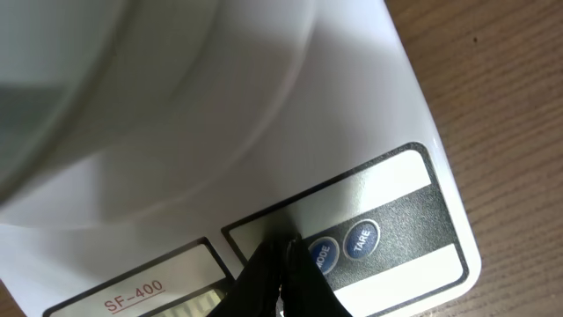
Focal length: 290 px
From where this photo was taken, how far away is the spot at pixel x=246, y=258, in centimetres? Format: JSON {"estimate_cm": 9}
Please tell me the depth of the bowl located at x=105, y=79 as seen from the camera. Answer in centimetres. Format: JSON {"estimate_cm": 8}
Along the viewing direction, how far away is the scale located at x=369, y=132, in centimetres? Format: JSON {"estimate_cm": 8}
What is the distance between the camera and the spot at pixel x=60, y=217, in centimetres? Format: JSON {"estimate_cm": 9}
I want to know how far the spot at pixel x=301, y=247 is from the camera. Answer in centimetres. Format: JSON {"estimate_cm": 9}
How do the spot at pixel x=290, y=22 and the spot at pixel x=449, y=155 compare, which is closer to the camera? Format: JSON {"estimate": "spot at pixel x=290, y=22"}
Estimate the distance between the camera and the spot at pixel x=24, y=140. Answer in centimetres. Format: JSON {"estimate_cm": 8}
